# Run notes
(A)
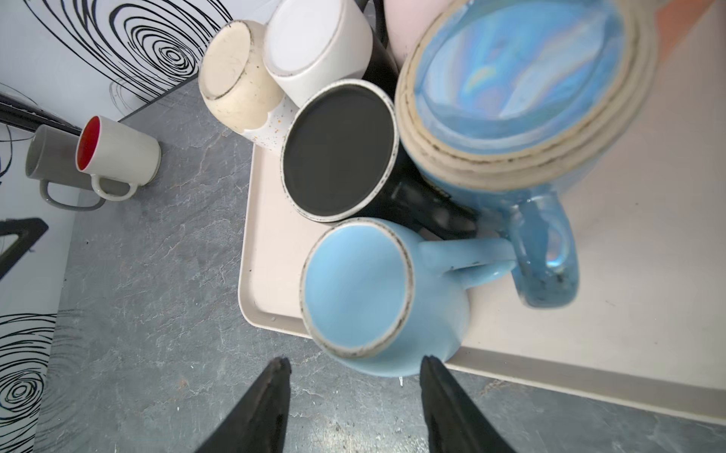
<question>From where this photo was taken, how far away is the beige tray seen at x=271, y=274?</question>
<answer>27.8 centimetres</answer>
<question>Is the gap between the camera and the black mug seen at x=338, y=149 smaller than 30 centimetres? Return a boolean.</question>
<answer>true</answer>
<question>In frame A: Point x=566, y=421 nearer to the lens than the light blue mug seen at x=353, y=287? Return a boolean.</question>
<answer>false</answer>
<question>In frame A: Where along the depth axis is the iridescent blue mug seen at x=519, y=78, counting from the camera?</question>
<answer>8.6 centimetres</answer>
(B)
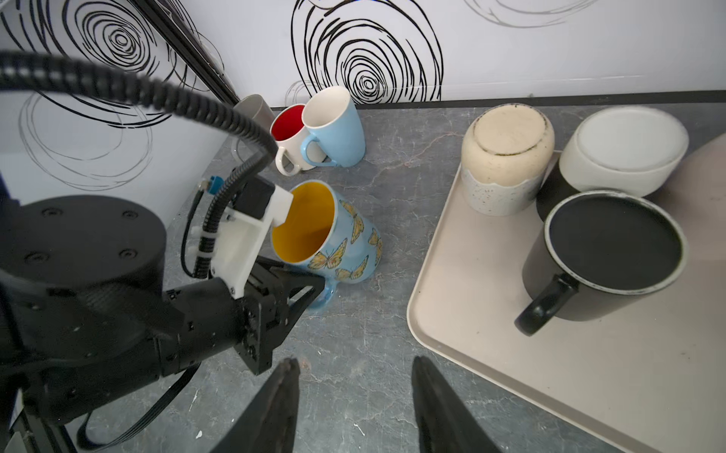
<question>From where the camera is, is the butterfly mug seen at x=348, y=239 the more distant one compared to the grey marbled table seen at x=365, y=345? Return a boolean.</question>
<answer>false</answer>
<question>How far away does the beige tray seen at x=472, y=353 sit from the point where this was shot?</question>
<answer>26.8 centimetres</answer>
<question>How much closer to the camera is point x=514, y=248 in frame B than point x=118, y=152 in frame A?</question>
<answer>8.6 centimetres</answer>
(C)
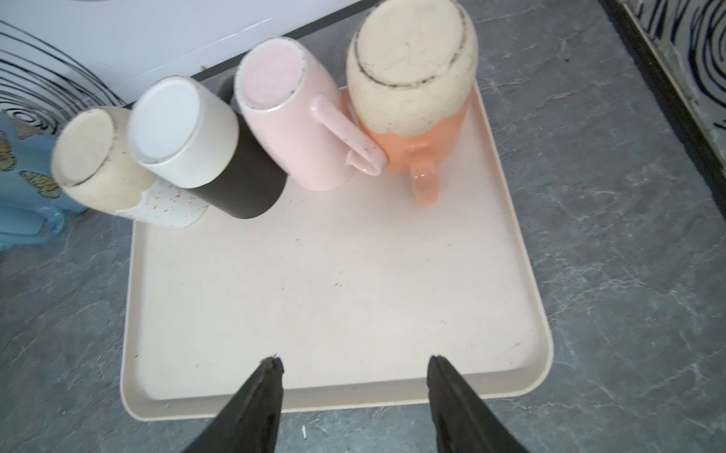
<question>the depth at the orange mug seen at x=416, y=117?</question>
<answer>16.0 centimetres</answer>
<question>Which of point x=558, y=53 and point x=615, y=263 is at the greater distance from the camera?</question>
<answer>point x=558, y=53</answer>
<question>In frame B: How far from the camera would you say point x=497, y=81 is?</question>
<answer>40.9 centimetres</answer>
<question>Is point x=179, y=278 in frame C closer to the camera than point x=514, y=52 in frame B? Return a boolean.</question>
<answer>true</answer>
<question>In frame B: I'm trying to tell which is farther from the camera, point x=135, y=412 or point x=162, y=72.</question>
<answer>point x=162, y=72</answer>
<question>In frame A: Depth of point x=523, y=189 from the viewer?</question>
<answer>8.8 centimetres</answer>
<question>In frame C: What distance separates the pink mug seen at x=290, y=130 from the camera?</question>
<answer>17.1 centimetres</answer>
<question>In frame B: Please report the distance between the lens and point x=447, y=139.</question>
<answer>40.4 centimetres</answer>
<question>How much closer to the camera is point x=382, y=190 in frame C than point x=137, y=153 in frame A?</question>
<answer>16.7 centimetres</answer>
